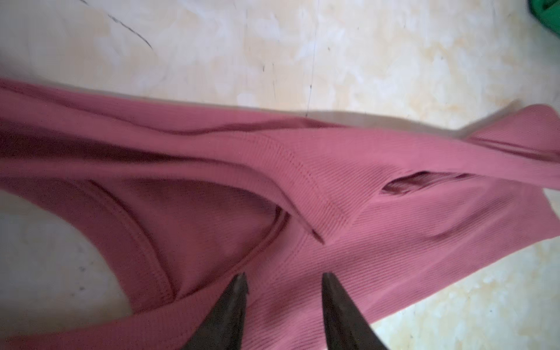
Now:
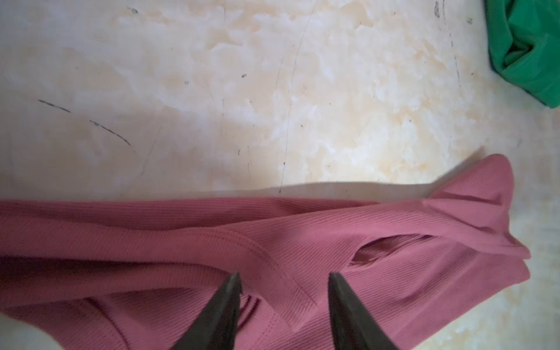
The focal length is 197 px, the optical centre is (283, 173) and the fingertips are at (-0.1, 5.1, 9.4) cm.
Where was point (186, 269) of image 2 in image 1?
[216, 167]
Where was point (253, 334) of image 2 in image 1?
[283, 251]
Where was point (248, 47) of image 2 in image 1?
out of view
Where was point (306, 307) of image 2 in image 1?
[339, 222]
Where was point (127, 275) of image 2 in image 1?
[155, 166]
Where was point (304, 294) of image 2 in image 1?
[337, 210]
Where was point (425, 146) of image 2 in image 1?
[457, 87]
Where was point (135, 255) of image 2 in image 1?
[164, 149]
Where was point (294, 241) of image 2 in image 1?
[327, 155]
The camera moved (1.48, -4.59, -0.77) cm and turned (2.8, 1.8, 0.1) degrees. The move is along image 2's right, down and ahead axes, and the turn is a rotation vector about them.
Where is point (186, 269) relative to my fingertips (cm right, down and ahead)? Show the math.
Match in image 1: (216, 167)
Lens distortion: small
Corrected for the turn = (216, 167) rotated by (-2.8, -1.8, -0.1) degrees = (209, 177)
Disparity in y = 177 - 269 = -92 px
Pixels from centre = 177 - 173 = 4 px
Depth = (focal length * move down - pixels from centre * move ahead) / disparity = (197 * (-4.59) - 4 * (-0.77)) / (-92) = (-904.23 - (-3.08)) / (-92) = -901.15 / (-92) = 9.8 cm
Right of the camera: about -4.9 cm
Down from the camera: about 4.5 cm
From the fingertips = (right, down, depth) - fingertips = (-4.9, 4.5, 9.8) - (-0.1, 5.1, 9.4) = (-4.8, -0.6, 0.4) cm
Would the fingertips close on that exact spot? maybe
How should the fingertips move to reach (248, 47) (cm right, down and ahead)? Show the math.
Match in image 1: out of view, so can't triangulate
Depth: about 15.6 cm
Right of the camera: about -2.7 cm
Down from the camera: about -9.3 cm
From the fingertips = (right, down, depth) - fingertips = (-2.7, -9.3, 15.6) - (-0.1, 5.1, 9.4) = (-2.6, -14.4, 6.2) cm
Would the fingertips close on that exact spot? no
